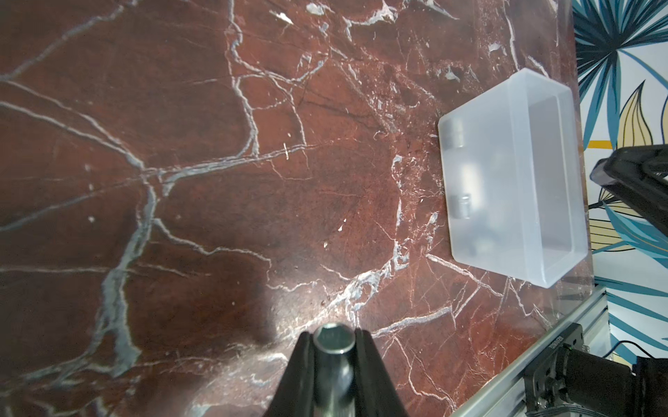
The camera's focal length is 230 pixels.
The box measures 125 millimeters across.
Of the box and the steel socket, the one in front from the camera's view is the steel socket.
